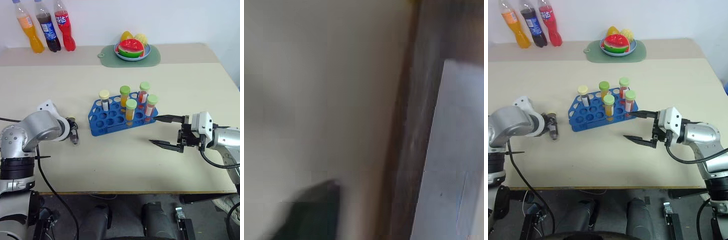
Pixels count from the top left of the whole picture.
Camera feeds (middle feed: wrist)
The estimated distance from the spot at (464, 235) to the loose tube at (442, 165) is 23 mm.
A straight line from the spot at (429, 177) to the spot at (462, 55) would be 32 mm long.
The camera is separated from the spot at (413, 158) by 103 mm.
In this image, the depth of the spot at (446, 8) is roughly 102 mm.
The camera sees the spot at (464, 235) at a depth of 107 mm.
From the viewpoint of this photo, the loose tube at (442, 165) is 102 mm away.
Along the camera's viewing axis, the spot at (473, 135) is 103 mm out.
